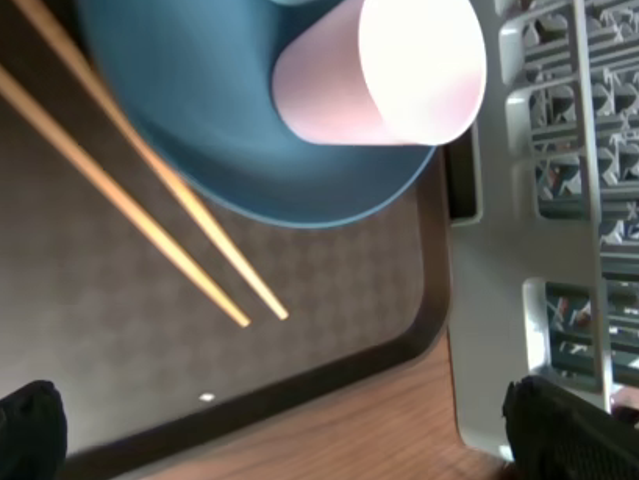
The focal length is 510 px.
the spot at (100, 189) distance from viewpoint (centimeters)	21.5
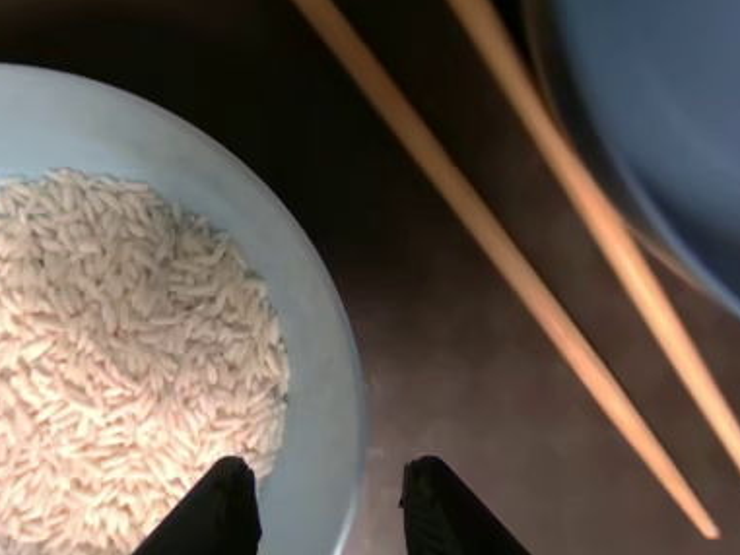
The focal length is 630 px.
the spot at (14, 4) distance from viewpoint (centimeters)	13.1
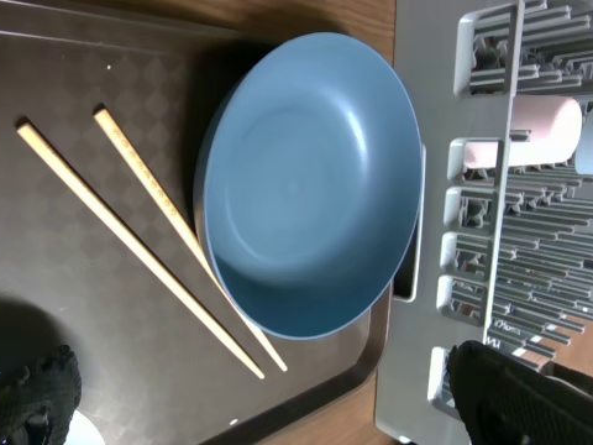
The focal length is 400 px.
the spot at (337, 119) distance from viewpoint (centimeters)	31.7
